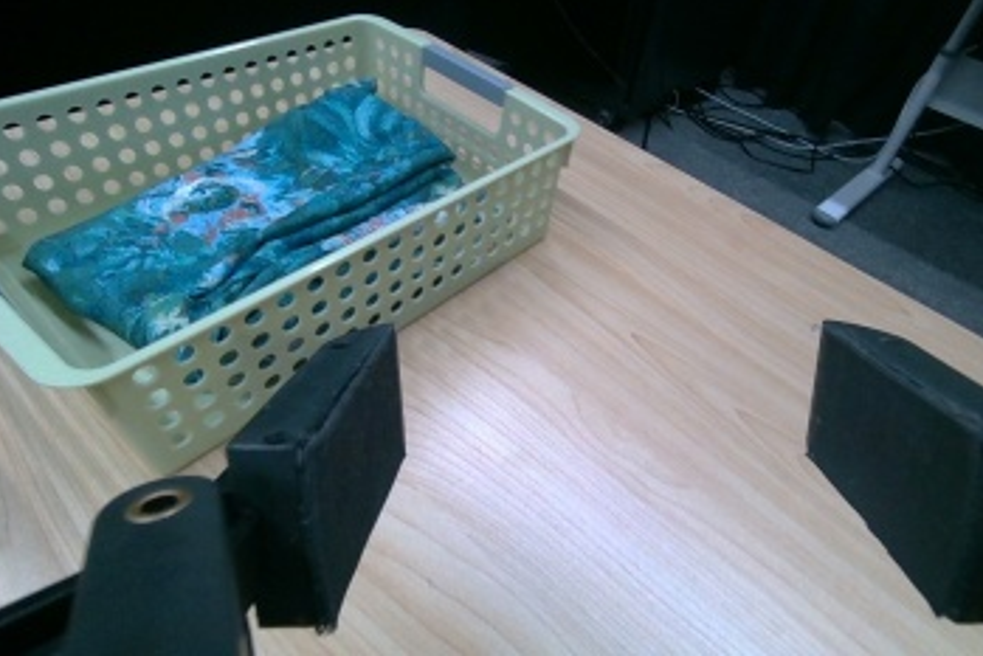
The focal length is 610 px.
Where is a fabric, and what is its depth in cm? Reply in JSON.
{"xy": [252, 206], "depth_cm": 37.4}
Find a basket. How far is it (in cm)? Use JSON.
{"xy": [66, 147], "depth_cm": 34.3}
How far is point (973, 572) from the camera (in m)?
0.07
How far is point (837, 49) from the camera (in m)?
1.91
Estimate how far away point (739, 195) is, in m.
1.73
